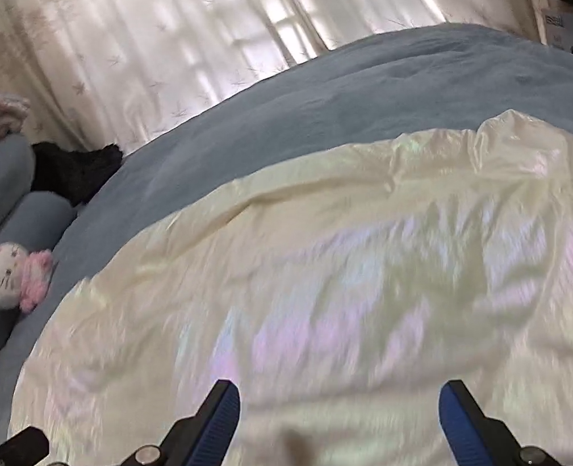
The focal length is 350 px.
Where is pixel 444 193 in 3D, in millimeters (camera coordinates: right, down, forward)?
(106, -30, 222)

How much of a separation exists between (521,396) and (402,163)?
0.649 ft

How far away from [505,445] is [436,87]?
22.86 inches

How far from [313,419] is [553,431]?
12.3 centimetres

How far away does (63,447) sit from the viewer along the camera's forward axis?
23.0 cm

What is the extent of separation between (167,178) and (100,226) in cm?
21.1

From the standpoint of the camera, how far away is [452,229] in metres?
0.199

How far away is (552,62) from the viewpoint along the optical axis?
1.512 ft

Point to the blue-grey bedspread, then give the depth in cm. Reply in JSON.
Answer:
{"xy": [451, 71], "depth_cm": 55.2}

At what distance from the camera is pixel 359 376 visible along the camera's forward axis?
174 millimetres

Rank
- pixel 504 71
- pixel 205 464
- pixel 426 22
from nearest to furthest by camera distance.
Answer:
pixel 205 464
pixel 504 71
pixel 426 22

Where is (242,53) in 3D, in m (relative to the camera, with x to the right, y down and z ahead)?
(-0.185, -0.687, 1.204)

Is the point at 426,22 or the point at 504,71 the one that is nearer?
the point at 504,71

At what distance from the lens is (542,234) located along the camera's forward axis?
6.52 inches

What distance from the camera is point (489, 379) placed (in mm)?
136

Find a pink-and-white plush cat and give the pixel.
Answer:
(15, 274)

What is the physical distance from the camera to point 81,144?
1333 millimetres

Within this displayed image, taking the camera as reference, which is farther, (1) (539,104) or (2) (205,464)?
(1) (539,104)

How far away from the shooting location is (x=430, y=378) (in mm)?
153
